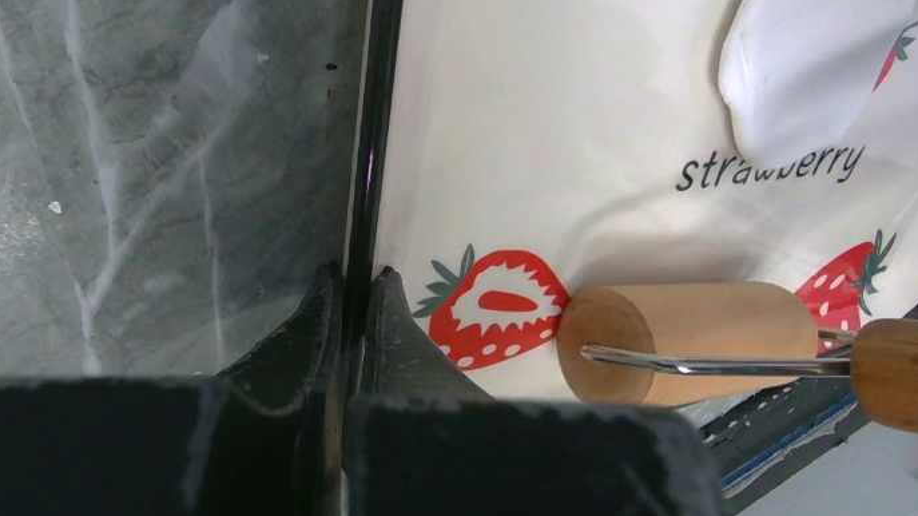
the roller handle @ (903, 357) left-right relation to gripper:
right
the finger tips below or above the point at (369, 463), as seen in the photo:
above
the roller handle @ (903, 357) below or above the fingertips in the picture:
below
